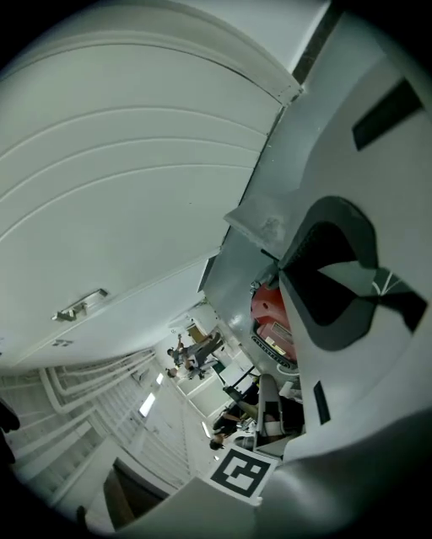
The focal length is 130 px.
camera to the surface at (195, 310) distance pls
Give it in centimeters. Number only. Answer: 257.7
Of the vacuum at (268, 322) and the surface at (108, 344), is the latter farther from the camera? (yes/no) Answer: yes
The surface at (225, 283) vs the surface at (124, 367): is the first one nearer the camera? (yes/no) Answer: yes
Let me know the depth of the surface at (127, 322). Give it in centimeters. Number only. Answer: 103.8
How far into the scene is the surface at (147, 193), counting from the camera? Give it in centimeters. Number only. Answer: 32.6
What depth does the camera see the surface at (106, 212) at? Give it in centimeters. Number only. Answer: 28.0
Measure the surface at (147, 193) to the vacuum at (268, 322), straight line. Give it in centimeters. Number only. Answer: 47.4
